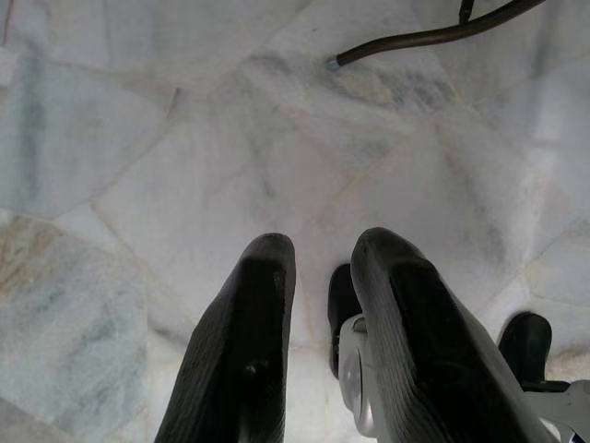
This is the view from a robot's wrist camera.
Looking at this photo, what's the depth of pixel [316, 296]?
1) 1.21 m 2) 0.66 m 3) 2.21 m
2) 0.66 m
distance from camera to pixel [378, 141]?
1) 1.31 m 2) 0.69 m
2) 0.69 m
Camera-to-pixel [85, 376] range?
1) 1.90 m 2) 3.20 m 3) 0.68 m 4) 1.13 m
3) 0.68 m
